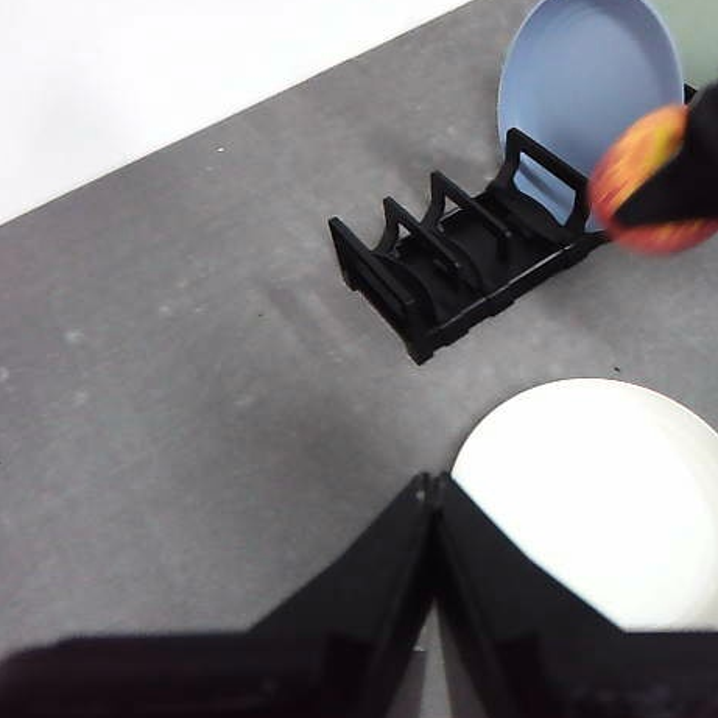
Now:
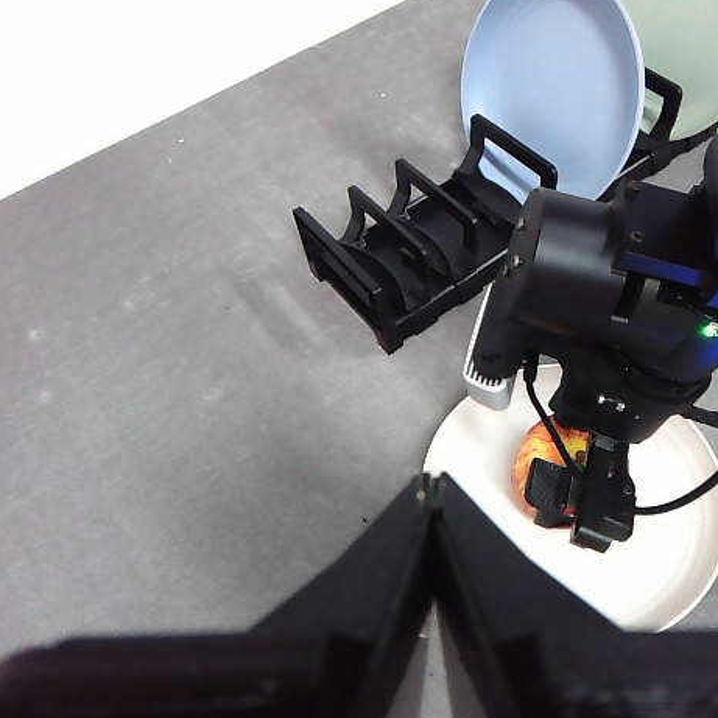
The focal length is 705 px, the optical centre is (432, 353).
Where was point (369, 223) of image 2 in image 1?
[403, 234]
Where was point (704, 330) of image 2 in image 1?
moved
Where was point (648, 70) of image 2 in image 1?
[687, 85]
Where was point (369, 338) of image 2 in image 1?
[400, 349]
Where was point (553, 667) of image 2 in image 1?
on the gripper
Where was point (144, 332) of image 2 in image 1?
[179, 337]
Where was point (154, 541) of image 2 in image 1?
[183, 543]
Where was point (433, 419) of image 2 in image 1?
[460, 431]
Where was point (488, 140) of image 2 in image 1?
[523, 154]
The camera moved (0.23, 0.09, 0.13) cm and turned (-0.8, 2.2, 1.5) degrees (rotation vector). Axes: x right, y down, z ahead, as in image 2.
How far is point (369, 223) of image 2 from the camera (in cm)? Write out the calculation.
Match in image 1: (403, 234)
Lens distortion: small
With the camera's turn undone = (403, 234) rotated by (0.8, -2.2, -1.5) degrees = (372, 225)
Parallax in x = 372 − 369 = 3 px, too small to triangulate
Depth by eye ≈ 65.0 cm
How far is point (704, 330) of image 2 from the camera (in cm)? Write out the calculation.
Match in image 1: it moved, so can't triangulate
Depth by eye ≈ 29.8 cm
